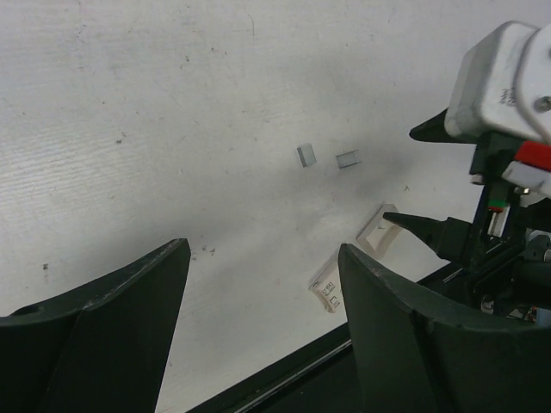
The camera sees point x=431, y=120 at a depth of 259 millimetres.
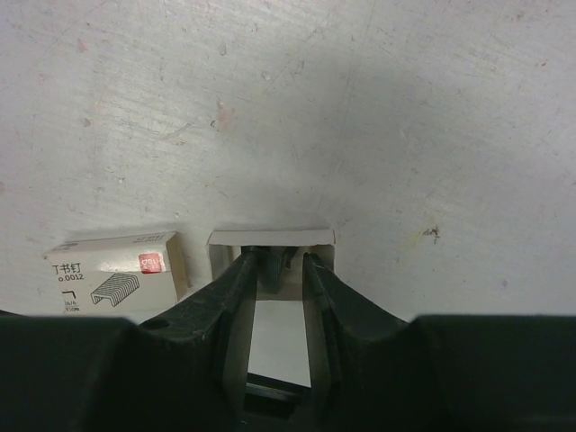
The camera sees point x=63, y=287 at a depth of 146 millimetres.
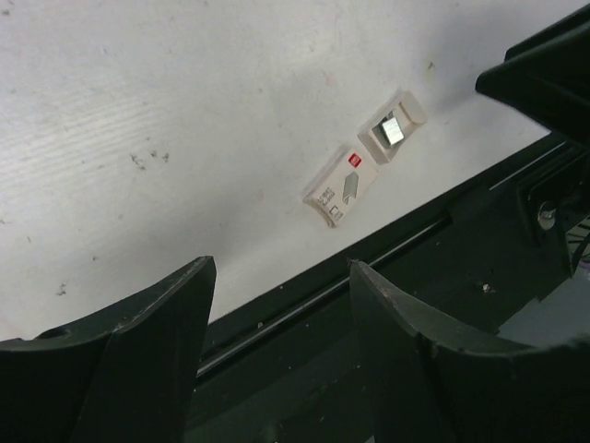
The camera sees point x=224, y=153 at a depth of 244 millimetres.
